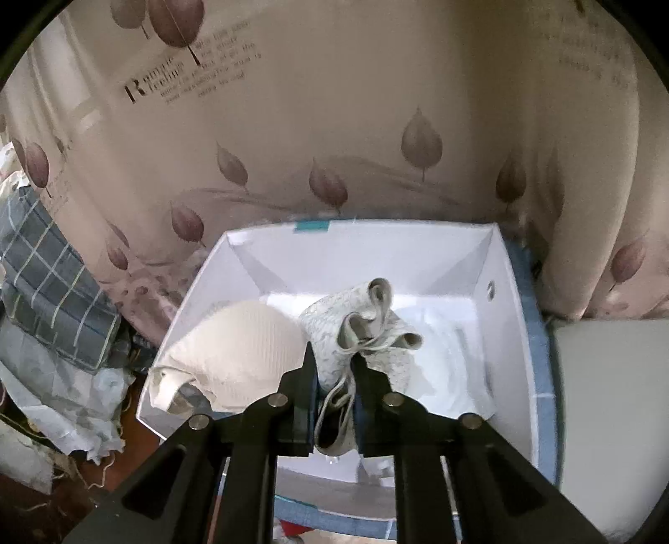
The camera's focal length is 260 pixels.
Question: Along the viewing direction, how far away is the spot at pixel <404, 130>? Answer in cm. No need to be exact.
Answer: ~26cm

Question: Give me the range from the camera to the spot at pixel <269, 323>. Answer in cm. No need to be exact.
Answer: ~19cm

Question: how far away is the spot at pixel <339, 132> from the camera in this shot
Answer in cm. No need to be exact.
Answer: ~29cm

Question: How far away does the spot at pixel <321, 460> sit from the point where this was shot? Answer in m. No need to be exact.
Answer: ~0.21m

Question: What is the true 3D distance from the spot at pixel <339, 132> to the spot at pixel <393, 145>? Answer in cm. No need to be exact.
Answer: ~7cm

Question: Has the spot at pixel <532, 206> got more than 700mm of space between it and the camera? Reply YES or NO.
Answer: NO

